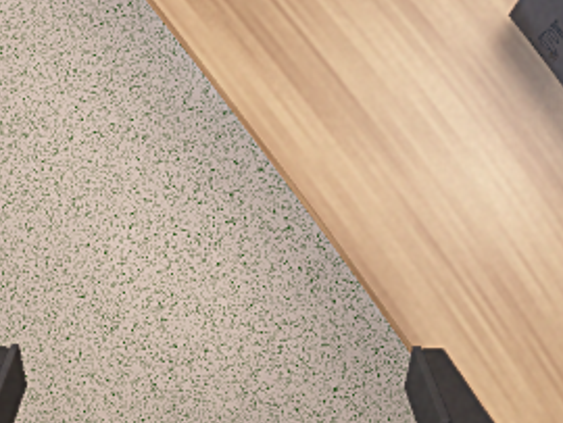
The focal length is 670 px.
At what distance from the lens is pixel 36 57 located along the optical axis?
941 mm

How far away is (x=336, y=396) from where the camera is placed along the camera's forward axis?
89.3 cm

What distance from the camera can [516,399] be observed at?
169mm

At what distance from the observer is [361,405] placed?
88.8 cm

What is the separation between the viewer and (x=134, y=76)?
3.003 feet

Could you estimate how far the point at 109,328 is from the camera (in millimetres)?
946

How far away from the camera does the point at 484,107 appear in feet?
0.546
